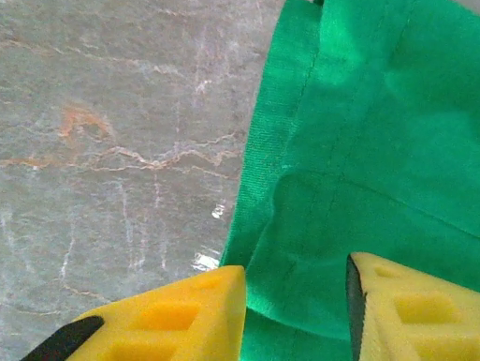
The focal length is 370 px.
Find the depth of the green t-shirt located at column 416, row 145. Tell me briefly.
Looks like 10.8 cm.
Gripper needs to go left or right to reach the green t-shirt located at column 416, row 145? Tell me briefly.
Should be right.
